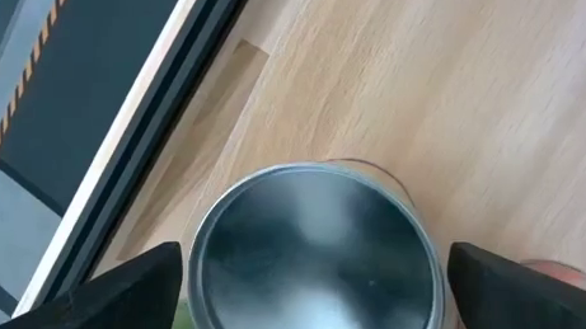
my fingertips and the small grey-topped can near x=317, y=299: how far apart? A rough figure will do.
10 mm.
